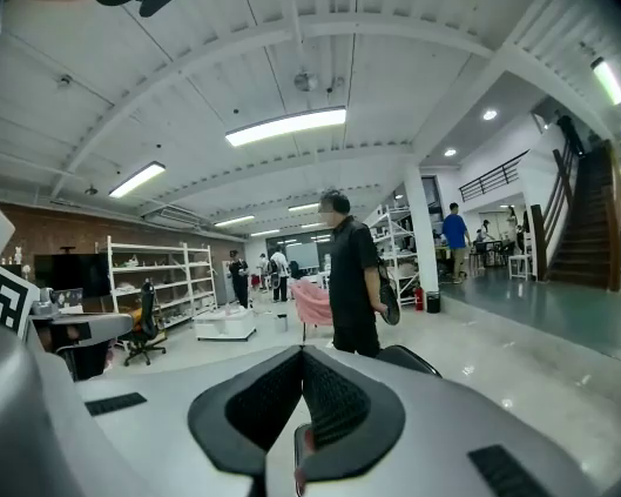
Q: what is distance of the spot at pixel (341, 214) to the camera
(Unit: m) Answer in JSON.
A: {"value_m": 1.20}
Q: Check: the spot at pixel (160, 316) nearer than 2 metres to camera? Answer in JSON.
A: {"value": false}
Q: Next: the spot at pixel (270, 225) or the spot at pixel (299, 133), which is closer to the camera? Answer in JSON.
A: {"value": "spot at pixel (299, 133)"}
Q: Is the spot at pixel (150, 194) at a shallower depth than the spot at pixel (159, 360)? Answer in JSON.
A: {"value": false}
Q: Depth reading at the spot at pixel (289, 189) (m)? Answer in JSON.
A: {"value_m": 4.10}
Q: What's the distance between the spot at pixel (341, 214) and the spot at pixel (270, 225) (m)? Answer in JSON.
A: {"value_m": 3.95}
